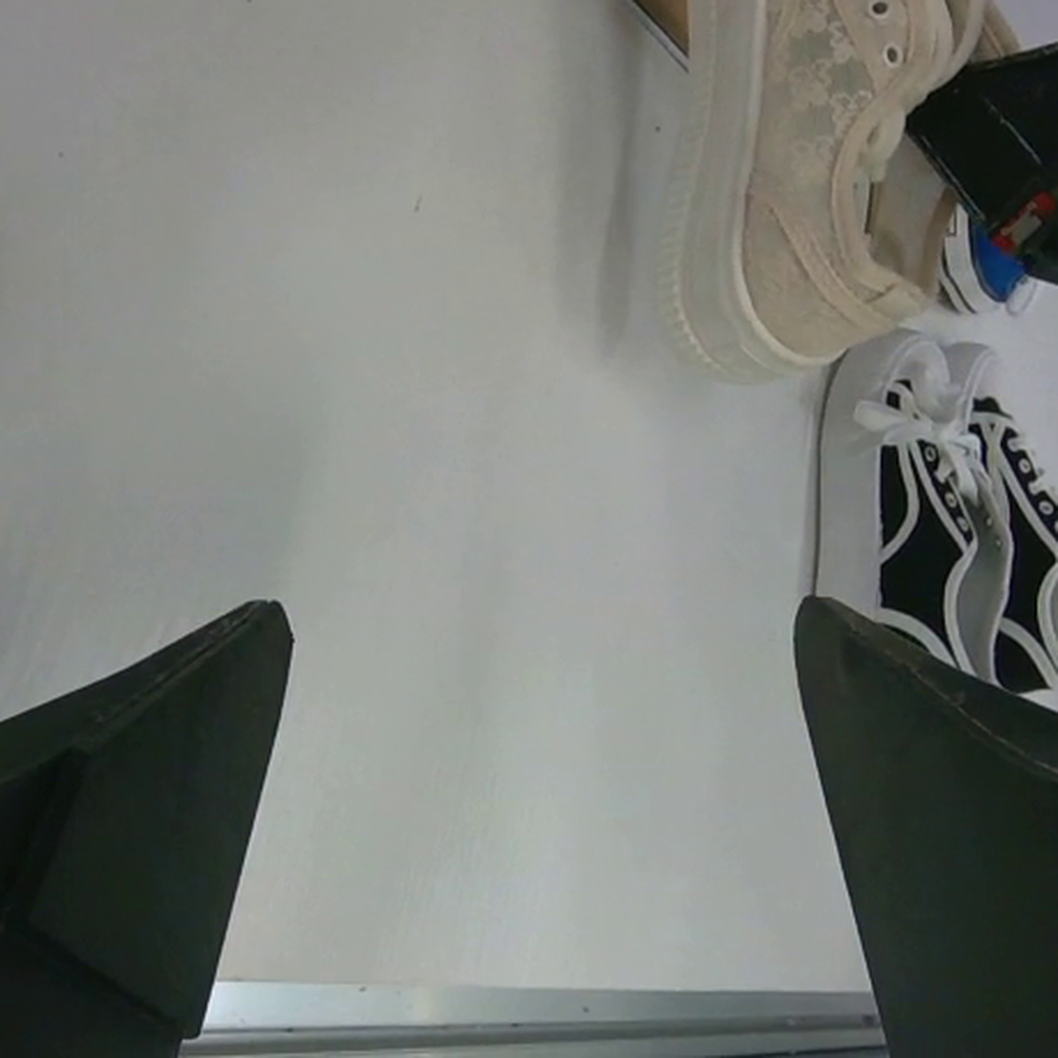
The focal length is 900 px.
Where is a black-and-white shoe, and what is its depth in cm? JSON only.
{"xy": [902, 482], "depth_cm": 49.5}
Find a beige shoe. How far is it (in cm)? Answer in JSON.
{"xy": [810, 215], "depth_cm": 30.9}
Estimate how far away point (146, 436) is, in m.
0.265
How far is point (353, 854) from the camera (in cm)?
30.5
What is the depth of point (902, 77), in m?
0.290
